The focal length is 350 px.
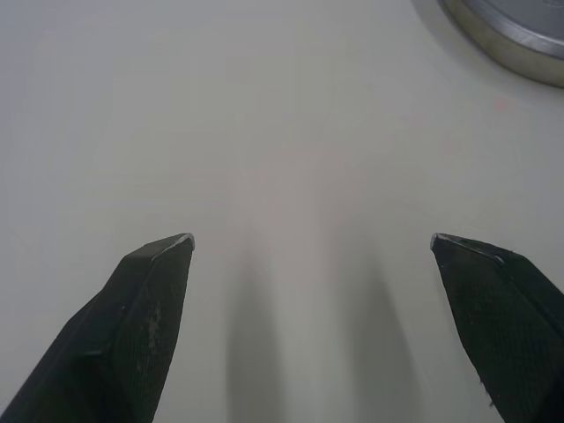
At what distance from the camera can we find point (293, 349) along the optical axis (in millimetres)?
122

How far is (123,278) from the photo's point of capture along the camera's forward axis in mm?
68

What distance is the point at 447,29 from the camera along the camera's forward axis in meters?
0.179

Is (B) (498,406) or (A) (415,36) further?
(A) (415,36)

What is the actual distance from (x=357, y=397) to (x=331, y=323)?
0.081 feet

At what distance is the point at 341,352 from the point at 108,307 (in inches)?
3.28

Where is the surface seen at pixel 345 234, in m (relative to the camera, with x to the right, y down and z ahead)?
(0.024, 0.009, 0.136)

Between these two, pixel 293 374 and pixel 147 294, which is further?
pixel 293 374

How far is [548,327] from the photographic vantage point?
5.9 cm

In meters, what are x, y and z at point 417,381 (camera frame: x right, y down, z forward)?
(0.043, 0.054, 0.110)

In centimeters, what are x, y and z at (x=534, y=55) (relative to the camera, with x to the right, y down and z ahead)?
(10.8, -6.7, 14.7)

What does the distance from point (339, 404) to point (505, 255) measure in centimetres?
7.2

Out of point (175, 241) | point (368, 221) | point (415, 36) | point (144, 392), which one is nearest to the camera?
point (144, 392)

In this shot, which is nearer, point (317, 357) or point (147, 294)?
point (147, 294)

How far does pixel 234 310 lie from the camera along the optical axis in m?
0.130

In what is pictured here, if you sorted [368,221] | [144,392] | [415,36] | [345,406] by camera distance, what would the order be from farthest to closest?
[415,36] → [368,221] → [345,406] → [144,392]

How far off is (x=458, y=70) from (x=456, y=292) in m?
0.125

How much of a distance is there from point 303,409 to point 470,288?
6.8 centimetres

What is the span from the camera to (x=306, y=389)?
11.6 cm

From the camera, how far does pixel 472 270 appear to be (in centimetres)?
8.0

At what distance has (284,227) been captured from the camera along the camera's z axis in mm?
141

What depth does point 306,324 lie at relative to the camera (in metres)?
0.125

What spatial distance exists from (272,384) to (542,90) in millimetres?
169
